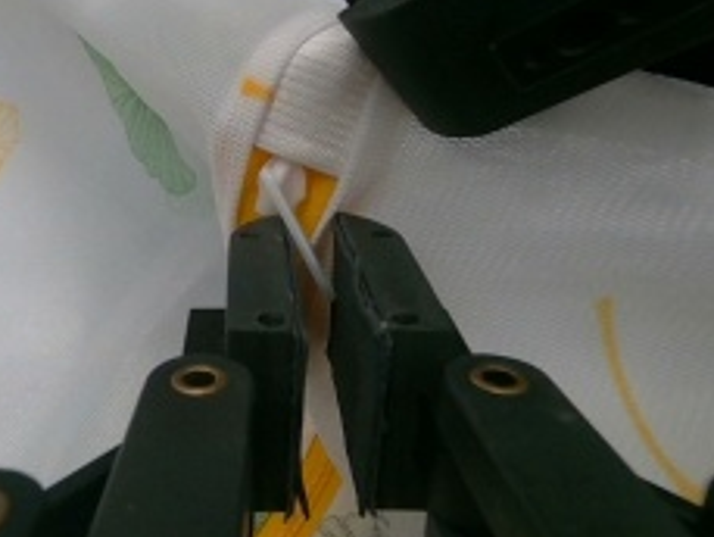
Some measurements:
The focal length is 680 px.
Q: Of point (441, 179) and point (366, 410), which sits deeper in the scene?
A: point (441, 179)
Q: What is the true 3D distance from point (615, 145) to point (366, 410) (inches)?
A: 2.2 inches
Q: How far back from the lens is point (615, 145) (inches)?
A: 4.0 inches
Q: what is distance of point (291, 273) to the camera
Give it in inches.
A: 3.1 inches
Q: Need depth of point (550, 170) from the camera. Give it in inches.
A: 3.9 inches
